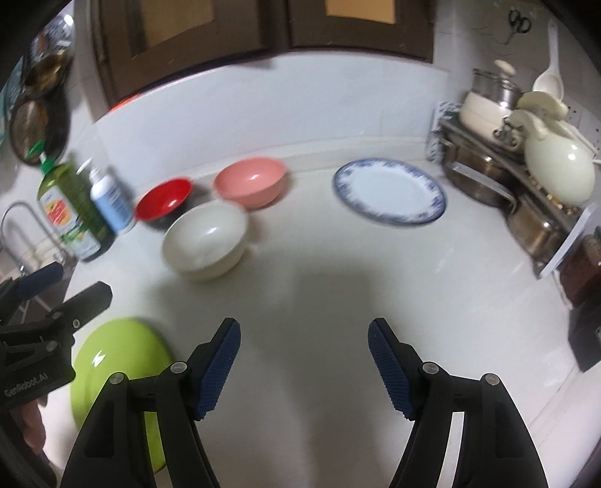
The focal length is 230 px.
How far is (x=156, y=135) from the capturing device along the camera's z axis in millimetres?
343

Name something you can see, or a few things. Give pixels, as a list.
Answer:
- faucet [2, 224]
- pot rack [515, 163]

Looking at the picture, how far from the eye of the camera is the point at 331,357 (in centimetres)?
21.9

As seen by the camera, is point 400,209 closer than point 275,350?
No

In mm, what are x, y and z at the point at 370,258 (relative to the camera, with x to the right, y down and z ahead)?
(94, 19, 303)

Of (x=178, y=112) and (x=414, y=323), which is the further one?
(x=178, y=112)

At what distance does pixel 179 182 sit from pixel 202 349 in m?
0.39

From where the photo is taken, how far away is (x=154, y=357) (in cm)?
20.2

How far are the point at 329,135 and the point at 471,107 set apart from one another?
1.009 ft

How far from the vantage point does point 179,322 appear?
0.26 metres

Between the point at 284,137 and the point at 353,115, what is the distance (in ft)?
0.48

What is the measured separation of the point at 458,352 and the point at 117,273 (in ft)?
1.74

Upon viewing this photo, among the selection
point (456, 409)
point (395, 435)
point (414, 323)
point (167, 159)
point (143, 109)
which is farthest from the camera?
point (167, 159)

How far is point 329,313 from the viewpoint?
0.25 m

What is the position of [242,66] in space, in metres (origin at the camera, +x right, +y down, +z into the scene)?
(-0.097, -0.302, 0.299)

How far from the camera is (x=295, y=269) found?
11.84 inches

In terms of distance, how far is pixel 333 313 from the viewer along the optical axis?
255 mm

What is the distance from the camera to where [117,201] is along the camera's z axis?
35.2 centimetres
